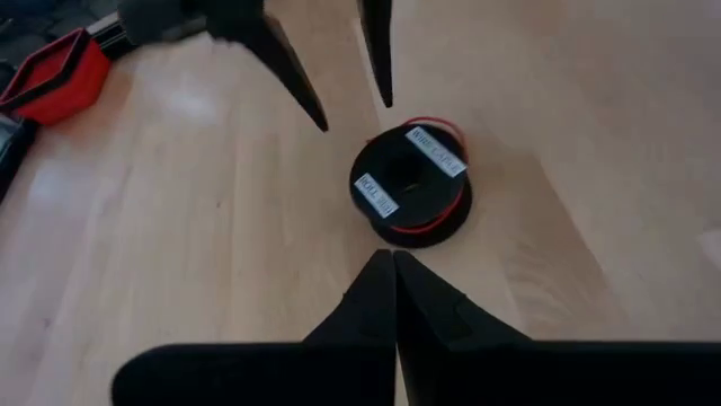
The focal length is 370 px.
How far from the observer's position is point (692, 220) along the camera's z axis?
0.18 meters

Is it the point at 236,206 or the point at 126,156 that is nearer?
the point at 236,206

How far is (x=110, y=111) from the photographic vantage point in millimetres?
462

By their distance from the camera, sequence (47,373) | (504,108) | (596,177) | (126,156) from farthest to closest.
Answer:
(126,156), (47,373), (504,108), (596,177)

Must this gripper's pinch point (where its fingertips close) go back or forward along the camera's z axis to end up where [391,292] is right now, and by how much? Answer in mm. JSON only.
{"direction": "back", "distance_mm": 32}

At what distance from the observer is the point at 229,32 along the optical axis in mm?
181

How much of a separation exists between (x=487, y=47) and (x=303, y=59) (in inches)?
6.99

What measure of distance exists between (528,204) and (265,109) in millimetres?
248

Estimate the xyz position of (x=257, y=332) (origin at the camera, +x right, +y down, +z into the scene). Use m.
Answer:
(-0.067, 0.080, 0.230)

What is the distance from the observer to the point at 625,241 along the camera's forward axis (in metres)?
0.18

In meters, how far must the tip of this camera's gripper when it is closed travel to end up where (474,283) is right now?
0.10

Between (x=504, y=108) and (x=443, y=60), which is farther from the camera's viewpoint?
(x=443, y=60)

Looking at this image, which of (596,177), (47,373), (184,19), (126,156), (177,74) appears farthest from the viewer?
(177,74)

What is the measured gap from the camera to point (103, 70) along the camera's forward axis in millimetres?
516

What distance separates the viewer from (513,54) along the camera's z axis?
271mm

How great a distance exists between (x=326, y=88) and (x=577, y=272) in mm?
246

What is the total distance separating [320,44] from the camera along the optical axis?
36.6 centimetres

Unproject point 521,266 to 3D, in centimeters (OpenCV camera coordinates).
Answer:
(8.4, 3.2, 19.4)

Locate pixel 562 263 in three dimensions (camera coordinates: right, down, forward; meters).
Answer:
(0.104, 0.030, 0.188)

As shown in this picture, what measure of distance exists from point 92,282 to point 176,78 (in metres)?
0.26

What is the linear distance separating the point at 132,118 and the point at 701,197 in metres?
0.52

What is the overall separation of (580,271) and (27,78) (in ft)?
2.32

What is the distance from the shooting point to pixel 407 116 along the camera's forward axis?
277 mm

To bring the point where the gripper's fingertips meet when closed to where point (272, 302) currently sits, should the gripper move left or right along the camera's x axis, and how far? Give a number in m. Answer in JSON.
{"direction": "left", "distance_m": 0.069}

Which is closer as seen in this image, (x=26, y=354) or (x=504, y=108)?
(x=504, y=108)

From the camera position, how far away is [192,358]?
3.5cm

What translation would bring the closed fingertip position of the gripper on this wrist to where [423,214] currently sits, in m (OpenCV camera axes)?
(0.022, -0.014, 0.085)
